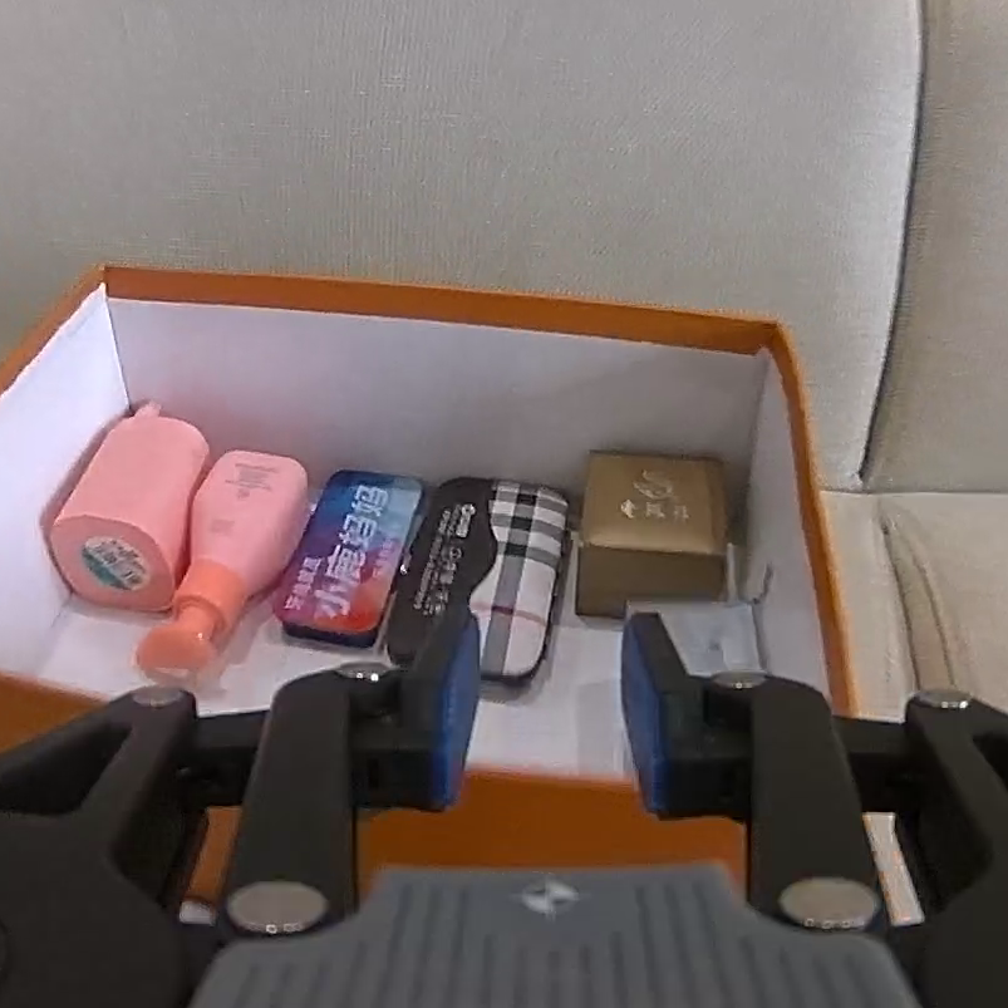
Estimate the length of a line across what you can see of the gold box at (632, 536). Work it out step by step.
Physical size ≈ 6.0 cm
Endpoints: (577, 534), (730, 540)
Size in pixels = sqrt((730 - 577)^2 + (540 - 534)^2) = 153 px
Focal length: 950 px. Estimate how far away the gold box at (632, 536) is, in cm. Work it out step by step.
Distance = focal length * physical size / size in pixels = 950 * 6.0 / 153 = 37.3 cm
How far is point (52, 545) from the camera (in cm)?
34.7
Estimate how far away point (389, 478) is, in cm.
42.5
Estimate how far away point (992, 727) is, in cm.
8.2
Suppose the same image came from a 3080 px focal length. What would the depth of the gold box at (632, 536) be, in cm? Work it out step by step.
Distance = focal length * physical size / size in pixels = 3080 * 6.0 / 153 = 120.8 cm
